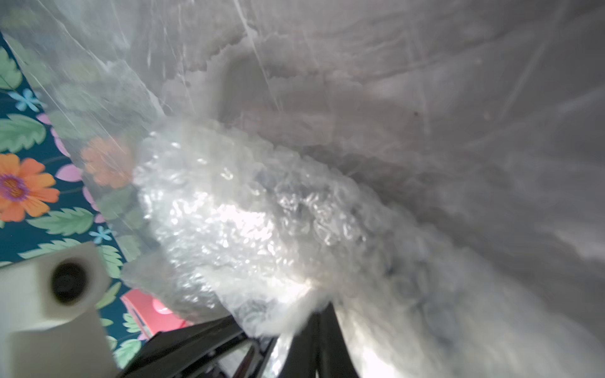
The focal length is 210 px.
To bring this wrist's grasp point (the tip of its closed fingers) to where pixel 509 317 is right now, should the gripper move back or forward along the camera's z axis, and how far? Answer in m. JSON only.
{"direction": "back", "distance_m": 0.025}

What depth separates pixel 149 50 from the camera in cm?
12.5

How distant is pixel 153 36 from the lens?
0.118 m

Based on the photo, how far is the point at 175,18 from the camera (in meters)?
0.104

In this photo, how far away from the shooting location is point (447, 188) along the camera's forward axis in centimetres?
6.6

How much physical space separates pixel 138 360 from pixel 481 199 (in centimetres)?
17.3

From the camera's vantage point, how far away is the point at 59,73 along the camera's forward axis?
23.6cm

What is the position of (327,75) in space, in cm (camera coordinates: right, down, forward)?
(0.7, -3.6, 7.3)

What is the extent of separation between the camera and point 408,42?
0.058m

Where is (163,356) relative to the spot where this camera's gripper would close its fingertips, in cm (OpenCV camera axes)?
(-7.5, 3.2, 1.6)

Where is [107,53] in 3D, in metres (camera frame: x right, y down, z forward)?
(-0.145, -0.091, 0.155)

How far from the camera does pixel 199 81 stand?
109 mm

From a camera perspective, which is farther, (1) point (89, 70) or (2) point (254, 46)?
(1) point (89, 70)

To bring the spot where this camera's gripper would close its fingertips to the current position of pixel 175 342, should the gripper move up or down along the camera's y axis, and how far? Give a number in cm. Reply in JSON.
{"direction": "down", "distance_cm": 3.0}

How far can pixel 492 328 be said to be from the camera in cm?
7.3

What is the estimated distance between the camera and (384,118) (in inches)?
2.70

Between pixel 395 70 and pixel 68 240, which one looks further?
pixel 68 240

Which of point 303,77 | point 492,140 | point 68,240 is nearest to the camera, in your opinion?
point 492,140

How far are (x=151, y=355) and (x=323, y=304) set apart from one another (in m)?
0.104

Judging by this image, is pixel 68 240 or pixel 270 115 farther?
pixel 68 240

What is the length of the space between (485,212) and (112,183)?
14.33 inches

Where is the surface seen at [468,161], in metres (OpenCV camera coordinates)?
(0.047, -0.007, 0.061)

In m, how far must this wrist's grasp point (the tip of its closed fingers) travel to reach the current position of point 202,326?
0.074

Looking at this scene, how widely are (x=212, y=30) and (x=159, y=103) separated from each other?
0.072 m

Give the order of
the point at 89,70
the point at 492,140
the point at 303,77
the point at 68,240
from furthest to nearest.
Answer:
the point at 68,240 → the point at 89,70 → the point at 303,77 → the point at 492,140

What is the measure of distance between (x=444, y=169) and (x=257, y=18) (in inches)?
3.26

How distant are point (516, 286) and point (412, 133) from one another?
5.5 centimetres
